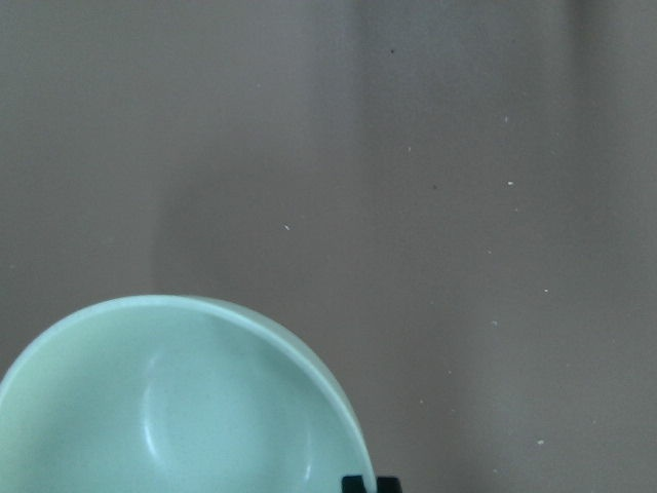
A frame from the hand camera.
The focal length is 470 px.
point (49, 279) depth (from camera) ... 33 cm.
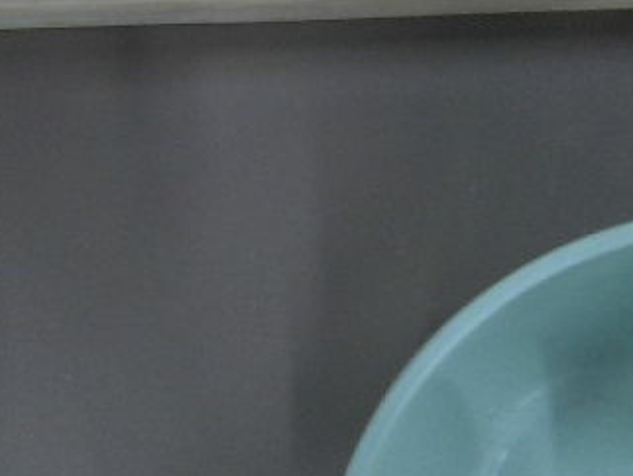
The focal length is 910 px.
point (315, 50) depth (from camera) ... 20 cm.
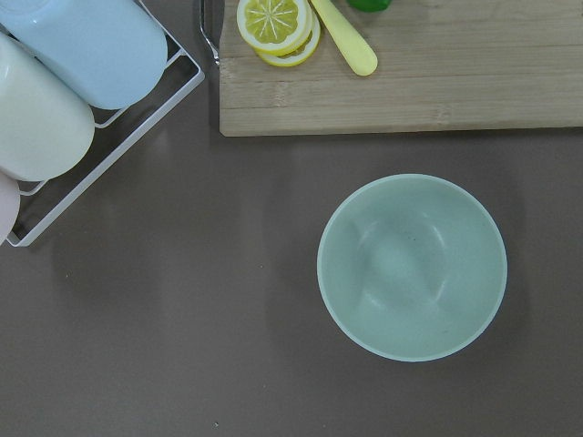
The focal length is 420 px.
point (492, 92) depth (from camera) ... 35 cm.
